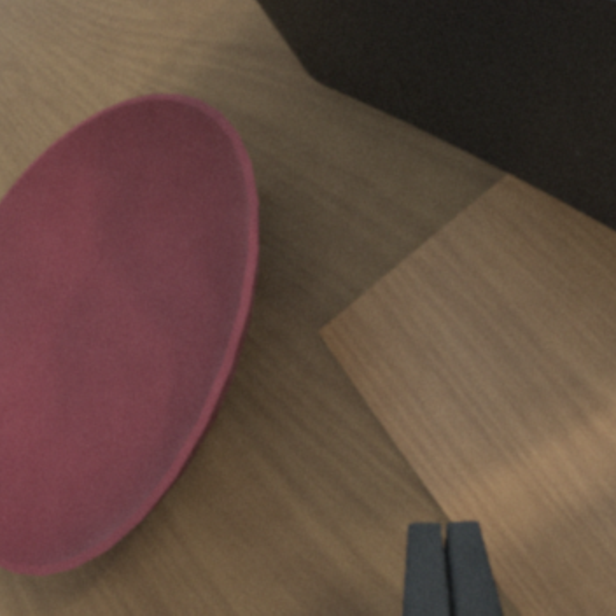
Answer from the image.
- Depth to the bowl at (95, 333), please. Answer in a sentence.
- The depth of the bowl is 21.1 cm.
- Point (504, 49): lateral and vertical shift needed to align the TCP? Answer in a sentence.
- To point right at point (504, 49), I need to shift 1.6 cm right and 8.6 cm up.
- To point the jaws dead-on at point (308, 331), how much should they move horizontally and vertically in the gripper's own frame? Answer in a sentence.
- Lining the jaws up with point (308, 331) requires a translation of 3.5 cm left and 0.0 cm up.
